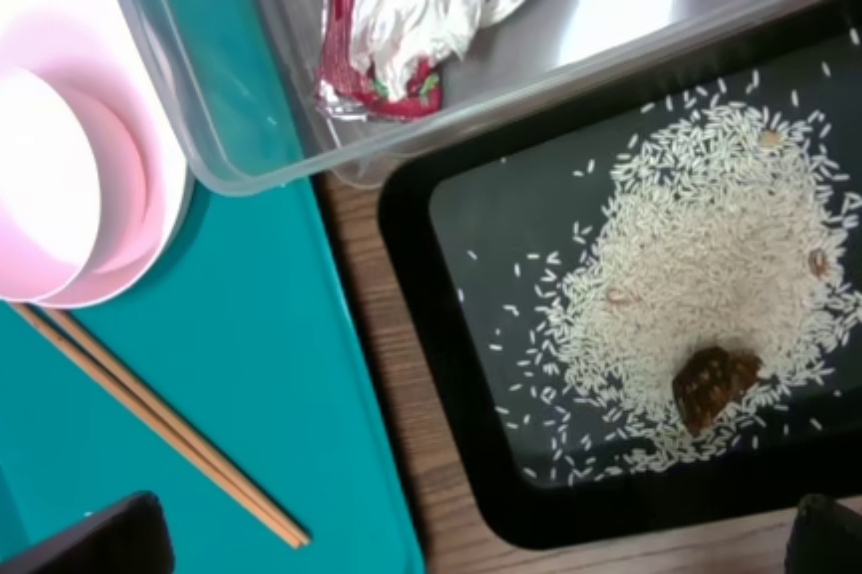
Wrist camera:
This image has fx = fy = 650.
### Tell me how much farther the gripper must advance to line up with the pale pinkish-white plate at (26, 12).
31.0 centimetres in the pointing direction.

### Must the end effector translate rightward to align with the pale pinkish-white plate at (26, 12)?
No.

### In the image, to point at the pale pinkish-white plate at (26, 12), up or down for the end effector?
Go up to aim at the pale pinkish-white plate at (26, 12).

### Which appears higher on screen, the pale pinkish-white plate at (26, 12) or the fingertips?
In the image, the pale pinkish-white plate at (26, 12) appears higher than the fingertips.

